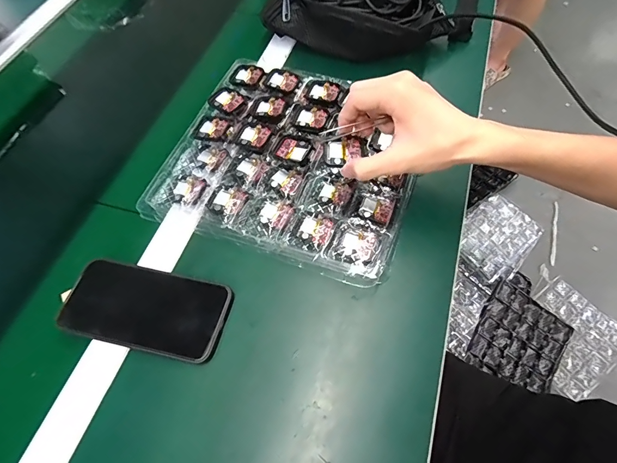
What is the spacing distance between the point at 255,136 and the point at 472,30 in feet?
1.283

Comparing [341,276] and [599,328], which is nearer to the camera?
[341,276]

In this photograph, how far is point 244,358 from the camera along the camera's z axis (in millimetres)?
346

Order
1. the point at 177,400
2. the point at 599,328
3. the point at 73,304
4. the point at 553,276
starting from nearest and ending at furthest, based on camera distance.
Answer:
1. the point at 177,400
2. the point at 73,304
3. the point at 599,328
4. the point at 553,276

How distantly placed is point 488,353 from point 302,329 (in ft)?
2.420

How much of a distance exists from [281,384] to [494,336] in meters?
0.769

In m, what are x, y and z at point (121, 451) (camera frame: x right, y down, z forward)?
(-0.164, 0.194, 0.324)

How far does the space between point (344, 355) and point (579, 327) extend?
978mm

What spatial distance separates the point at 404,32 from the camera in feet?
1.479

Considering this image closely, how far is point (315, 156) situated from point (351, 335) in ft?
0.696

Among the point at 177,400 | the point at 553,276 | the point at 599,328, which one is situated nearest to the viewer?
the point at 177,400

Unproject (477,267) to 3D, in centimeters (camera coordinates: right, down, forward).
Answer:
(52.3, 11.2, 102.7)

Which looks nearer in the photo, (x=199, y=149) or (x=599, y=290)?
(x=199, y=149)

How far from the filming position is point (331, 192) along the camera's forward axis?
40.5 centimetres

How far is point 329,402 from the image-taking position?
1.048 feet

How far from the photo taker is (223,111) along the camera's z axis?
468 millimetres

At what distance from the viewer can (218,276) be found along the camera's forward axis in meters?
0.378

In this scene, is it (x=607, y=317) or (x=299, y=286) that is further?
(x=607, y=317)

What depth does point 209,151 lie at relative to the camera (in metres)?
0.454

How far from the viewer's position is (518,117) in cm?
155.7

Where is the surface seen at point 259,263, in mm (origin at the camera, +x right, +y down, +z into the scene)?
(-51, 34, 376)

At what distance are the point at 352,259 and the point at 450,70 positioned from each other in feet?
1.225

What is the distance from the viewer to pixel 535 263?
105.5 cm
